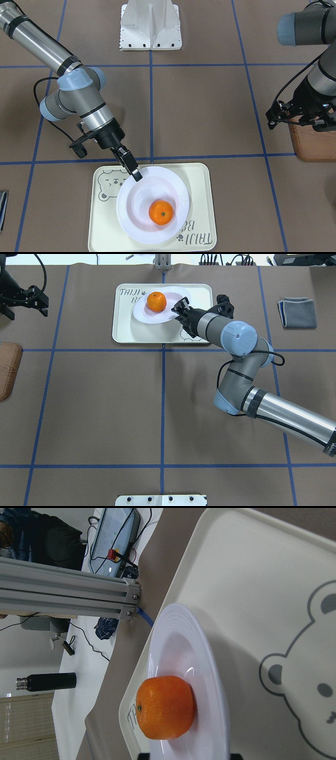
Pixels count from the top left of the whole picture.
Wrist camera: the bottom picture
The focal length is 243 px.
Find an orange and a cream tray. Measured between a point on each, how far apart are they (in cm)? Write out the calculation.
Orange: pixel (165, 706), depth: about 20.8 cm
Cream tray: pixel (263, 586), depth: about 22.0 cm
Gap in the image plane: about 13.8 cm
Depth gap = 22.0 - 20.8 = 1.2 cm
Straight-line distance = sqrt(gap in the image plane^2 + depth gap^2) = sqrt(13.8^2 + 1.2^2) = 13.9 cm
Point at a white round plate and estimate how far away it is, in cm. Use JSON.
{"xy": [179, 645], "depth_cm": 24.7}
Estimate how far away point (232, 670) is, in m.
0.244
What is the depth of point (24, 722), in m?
1.896
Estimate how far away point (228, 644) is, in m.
0.250
